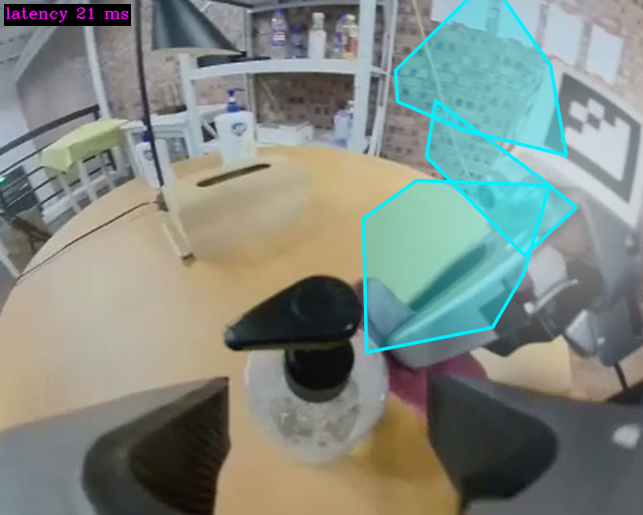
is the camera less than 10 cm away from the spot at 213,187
no
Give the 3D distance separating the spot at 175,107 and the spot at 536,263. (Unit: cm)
206.4 cm
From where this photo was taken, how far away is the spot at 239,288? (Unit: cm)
30.9 cm
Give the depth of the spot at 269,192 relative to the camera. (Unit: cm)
37.1 cm
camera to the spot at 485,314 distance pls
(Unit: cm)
9.8 cm
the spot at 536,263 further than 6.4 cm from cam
yes
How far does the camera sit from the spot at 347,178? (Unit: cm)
56.9 cm
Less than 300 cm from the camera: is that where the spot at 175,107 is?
yes
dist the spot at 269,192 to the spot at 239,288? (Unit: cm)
16.0 cm
